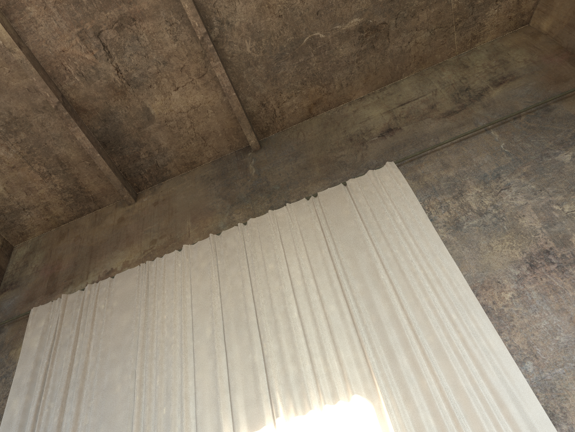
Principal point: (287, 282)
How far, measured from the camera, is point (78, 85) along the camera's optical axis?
389 inches

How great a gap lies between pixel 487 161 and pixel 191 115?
6.15 m

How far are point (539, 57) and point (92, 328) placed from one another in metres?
9.97

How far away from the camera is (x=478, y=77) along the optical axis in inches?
391

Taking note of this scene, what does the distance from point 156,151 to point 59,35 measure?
2836 millimetres

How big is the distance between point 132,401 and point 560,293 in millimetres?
6191

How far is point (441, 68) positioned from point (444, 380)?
7541mm

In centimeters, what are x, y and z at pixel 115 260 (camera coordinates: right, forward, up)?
(-361, 1034, 47)

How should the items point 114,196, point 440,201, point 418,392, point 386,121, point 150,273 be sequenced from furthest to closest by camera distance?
point 114,196 → point 386,121 → point 150,273 → point 440,201 → point 418,392

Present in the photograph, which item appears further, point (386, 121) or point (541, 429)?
point (386, 121)

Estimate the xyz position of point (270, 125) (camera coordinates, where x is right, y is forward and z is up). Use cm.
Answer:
(-39, 1117, 355)

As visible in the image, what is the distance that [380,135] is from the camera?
32.4ft

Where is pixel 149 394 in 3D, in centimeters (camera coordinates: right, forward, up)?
(-208, 743, -167)

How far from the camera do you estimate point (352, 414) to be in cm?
615

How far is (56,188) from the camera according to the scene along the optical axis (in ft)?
37.3

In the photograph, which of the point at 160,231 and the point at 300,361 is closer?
the point at 300,361

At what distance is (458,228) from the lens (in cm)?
761

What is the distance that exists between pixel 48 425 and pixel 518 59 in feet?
35.9

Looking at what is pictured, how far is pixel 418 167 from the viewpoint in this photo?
8.85m

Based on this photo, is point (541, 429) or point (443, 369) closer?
point (541, 429)

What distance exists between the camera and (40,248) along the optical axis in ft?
38.5

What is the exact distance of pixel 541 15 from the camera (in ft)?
33.4

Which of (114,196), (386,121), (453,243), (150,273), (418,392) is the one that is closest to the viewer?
(418,392)
